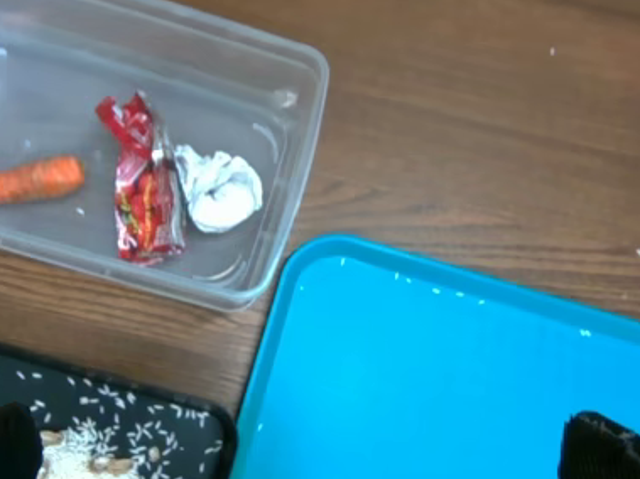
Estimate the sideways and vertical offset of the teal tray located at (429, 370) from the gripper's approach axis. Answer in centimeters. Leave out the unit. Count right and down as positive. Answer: [10.2, 21.3]
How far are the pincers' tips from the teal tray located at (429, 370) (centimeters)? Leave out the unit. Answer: 36.2
